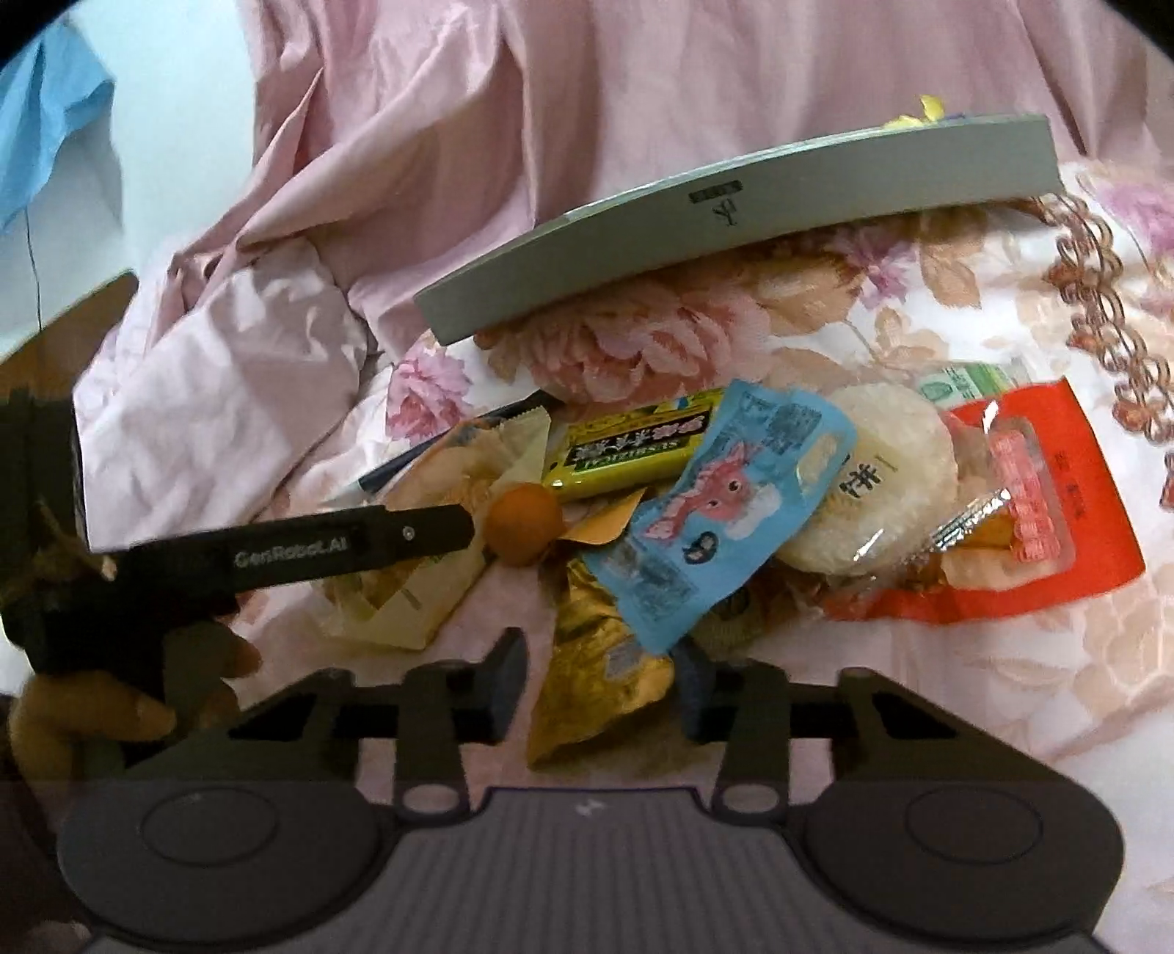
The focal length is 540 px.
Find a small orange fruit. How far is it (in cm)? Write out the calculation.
Position in the image: (523, 521)
Edges: (494, 552), (552, 494)
Size in the image = √((552 - 494)² + (552 - 494)²) = 82 px
Physical size ≈ 3.5 cm
Depth = focal length × physical size / size in the image = 540 × 3.5 / 82 = 23.0 cm
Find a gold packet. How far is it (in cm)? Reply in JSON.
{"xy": [601, 677], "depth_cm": 14.9}
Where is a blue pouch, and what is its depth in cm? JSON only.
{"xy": [772, 452], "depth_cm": 15.0}
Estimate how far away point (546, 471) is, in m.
0.259
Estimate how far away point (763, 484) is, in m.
0.147
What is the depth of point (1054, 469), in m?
0.120
